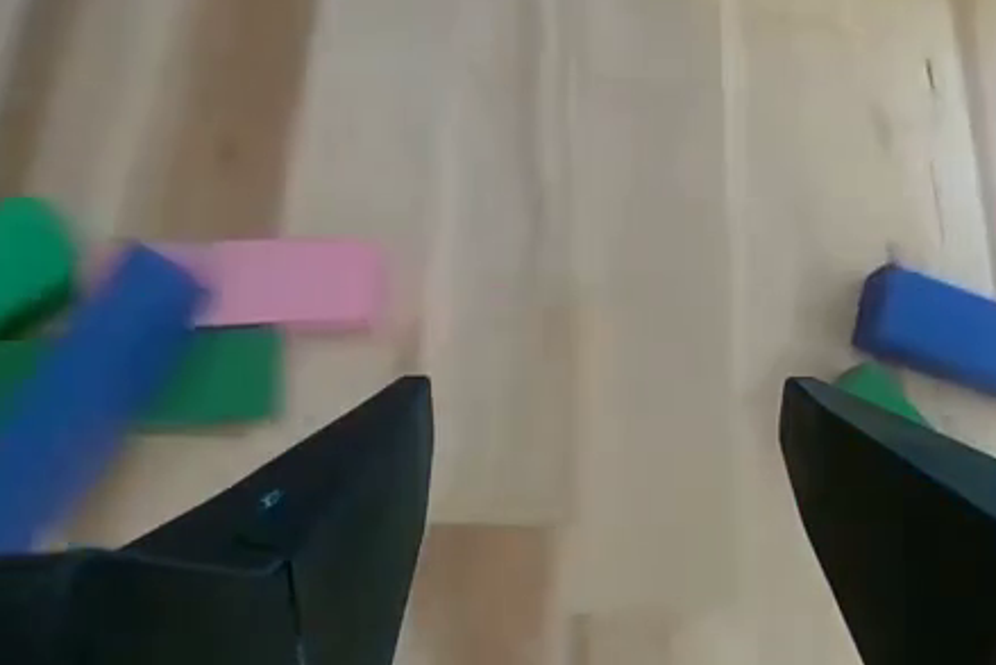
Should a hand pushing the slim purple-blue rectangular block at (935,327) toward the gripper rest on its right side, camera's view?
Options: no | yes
yes
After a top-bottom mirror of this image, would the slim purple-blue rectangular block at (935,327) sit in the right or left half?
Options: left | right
right
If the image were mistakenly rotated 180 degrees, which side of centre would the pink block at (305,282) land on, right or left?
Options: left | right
right
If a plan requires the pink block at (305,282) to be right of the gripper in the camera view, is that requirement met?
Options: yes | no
no
